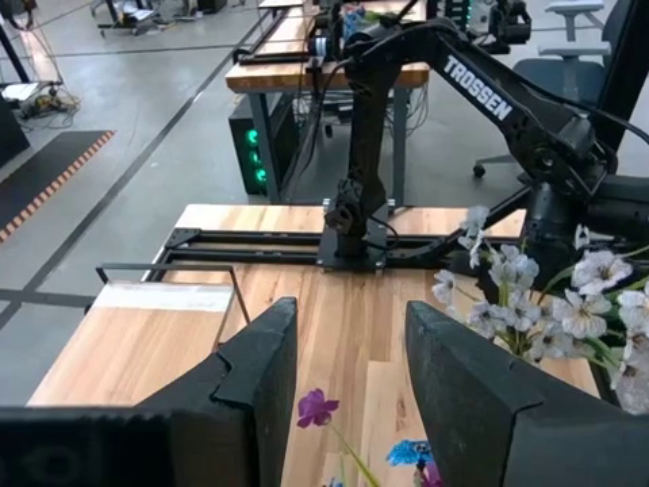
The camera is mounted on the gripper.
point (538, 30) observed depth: 3.2 metres
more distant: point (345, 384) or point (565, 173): Point (345, 384)
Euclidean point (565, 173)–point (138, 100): 3.9 metres
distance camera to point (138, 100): 3.7 metres
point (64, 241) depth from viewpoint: 2.4 metres
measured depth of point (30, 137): 3.4 metres
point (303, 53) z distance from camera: 1.8 metres
